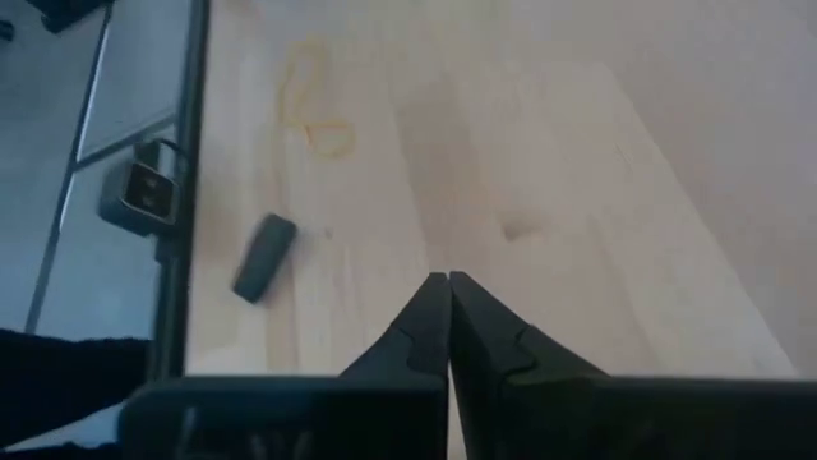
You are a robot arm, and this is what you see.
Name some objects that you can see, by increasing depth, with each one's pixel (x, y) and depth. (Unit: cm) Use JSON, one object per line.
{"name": "dark gray eraser", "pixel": [272, 238], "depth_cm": 28.0}
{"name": "black power socket box", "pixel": [135, 197], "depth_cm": 30.8}
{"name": "yellow rubber band", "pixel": [292, 118], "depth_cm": 34.8}

